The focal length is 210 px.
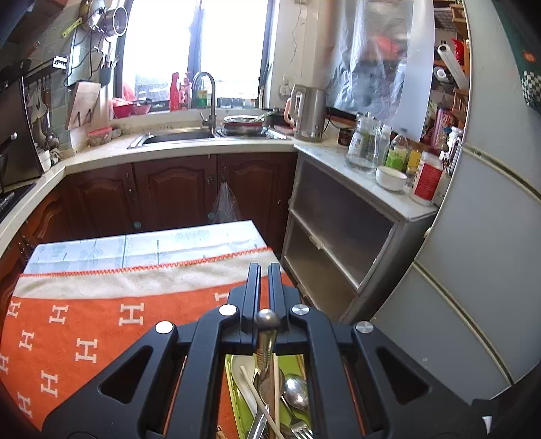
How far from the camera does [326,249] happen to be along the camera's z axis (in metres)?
0.79

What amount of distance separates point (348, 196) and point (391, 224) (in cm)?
20.0

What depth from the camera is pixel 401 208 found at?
0.48m

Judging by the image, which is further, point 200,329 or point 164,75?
point 164,75

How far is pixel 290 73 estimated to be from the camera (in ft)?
4.03

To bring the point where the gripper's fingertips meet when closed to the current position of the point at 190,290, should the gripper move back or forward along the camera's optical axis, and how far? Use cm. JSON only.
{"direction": "forward", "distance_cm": 20.3}

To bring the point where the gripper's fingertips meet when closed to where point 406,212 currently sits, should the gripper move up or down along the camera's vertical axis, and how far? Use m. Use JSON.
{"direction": "up", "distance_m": 0.033}

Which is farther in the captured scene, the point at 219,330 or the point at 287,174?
the point at 287,174

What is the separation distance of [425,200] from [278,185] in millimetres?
694

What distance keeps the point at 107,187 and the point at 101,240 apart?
444 mm

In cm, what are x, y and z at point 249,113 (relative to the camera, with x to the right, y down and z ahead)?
(-10.5, -67.9, 132.7)

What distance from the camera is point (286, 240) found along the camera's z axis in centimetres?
115.7

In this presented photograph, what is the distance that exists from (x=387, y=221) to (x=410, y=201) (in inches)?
4.54

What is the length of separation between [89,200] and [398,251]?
3.936 ft

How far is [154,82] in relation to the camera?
1.10 m

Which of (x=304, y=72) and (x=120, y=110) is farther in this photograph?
(x=304, y=72)

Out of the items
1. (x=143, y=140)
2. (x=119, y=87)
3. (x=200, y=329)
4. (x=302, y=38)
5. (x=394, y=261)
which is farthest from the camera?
(x=302, y=38)

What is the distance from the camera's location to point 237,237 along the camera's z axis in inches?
19.21

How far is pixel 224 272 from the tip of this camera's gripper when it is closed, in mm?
278

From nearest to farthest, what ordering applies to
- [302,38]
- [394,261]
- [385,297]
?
1. [394,261]
2. [385,297]
3. [302,38]

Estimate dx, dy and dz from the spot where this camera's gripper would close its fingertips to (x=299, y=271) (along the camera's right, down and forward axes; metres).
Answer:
(0.187, 0.286, 0.947)

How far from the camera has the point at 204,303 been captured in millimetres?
316

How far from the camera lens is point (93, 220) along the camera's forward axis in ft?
2.39

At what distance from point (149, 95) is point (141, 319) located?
56.34 inches

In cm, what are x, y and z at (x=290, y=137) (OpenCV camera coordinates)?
(13.8, -40.0, 107.0)

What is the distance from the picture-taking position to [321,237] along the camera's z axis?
847 millimetres

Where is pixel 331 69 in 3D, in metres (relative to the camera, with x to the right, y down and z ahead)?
(0.416, -0.900, 1.035)
